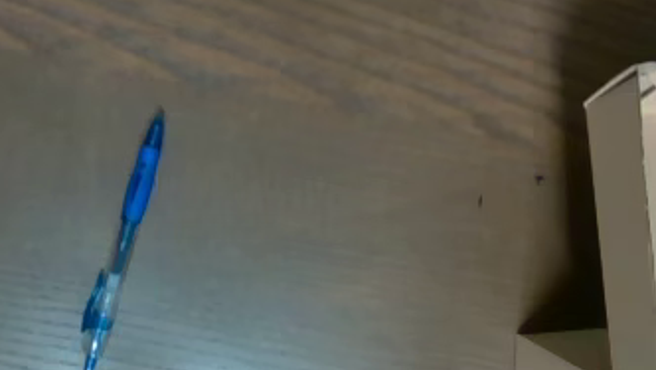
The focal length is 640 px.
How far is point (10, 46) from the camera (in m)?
0.324
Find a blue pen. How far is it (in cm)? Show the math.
Pixel: (103, 305)
Edge pixels: (85, 357), (163, 122)
Size in the image = sqrt((163 - 85)^2 + (357 - 122)^2) = 248 px
Real size ≈ 13.5 cm
Depth = focal length * real size / size in the image = 640 * 13.5 / 248 = 34.8 cm
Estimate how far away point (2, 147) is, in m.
0.333
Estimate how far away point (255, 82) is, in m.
0.344
